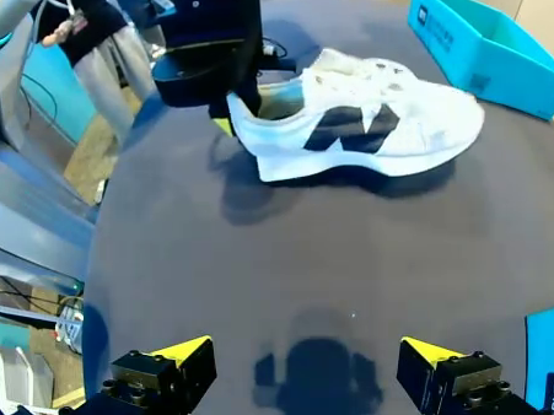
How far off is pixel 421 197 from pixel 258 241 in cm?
21.3

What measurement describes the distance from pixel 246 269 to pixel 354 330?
0.138 m

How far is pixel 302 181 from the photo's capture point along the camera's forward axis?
0.328m

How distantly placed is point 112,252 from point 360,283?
13.89 inches

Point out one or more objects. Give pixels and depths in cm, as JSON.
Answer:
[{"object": "white shoe", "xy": [375, 129], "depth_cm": 24.5}]

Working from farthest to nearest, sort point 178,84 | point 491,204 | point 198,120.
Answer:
1. point 198,120
2. point 491,204
3. point 178,84

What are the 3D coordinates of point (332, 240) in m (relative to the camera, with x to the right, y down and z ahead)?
(0.063, 0.037, 0.287)

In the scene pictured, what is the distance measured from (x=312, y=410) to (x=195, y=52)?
1.148 feet

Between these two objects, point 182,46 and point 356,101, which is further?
point 356,101

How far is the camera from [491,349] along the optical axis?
0.623ft

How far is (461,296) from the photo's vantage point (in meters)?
0.229

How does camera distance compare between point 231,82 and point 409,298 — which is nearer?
point 231,82

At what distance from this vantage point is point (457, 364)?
2.35 inches

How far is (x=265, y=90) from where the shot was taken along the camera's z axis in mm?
284

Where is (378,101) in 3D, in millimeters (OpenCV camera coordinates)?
(102, -115, 241)

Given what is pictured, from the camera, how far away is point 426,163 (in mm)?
245

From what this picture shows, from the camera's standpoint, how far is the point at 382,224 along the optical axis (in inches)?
11.23

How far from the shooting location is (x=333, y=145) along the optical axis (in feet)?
0.864
